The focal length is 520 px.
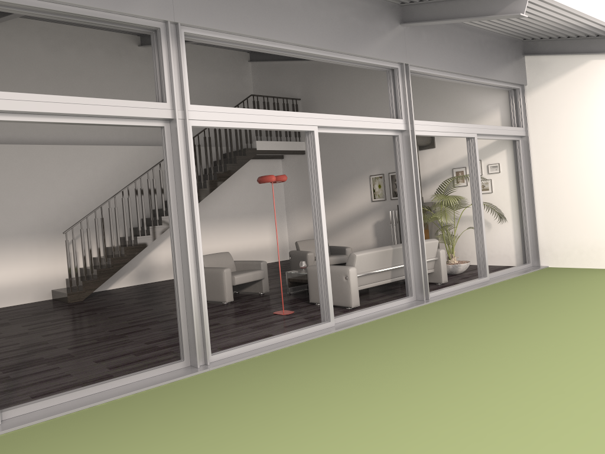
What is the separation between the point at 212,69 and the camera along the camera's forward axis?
549 inches

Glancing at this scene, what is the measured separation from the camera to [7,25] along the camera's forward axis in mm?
10823

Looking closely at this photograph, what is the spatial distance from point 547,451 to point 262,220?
1110cm

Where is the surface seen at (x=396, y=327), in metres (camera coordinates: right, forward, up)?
(0.99, 5.53, -1.27)

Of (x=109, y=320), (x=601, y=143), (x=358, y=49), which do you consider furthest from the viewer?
(x=601, y=143)

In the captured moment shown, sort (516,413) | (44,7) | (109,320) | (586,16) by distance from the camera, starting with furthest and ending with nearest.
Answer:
(109,320)
(586,16)
(44,7)
(516,413)

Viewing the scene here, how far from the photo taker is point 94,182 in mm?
10785

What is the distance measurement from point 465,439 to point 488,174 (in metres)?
7.29

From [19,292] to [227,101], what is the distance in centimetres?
708

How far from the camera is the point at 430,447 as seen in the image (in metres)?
2.81

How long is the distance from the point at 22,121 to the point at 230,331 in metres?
3.20

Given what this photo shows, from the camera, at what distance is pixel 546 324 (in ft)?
16.7

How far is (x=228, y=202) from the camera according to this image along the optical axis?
1285cm

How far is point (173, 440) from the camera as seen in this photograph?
125 inches

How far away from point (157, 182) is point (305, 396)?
8.80m

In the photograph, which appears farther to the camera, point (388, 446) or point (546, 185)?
point (546, 185)

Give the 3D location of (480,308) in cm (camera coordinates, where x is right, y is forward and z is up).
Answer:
(207, 608, -118)

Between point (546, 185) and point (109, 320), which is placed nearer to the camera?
point (109, 320)

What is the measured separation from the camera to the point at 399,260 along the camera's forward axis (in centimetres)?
732

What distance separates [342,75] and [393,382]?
929cm

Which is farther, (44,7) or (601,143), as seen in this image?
(601,143)

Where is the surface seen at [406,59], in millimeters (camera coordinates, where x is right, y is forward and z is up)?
(1342, 6736, 1894)

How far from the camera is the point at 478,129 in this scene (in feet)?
25.7
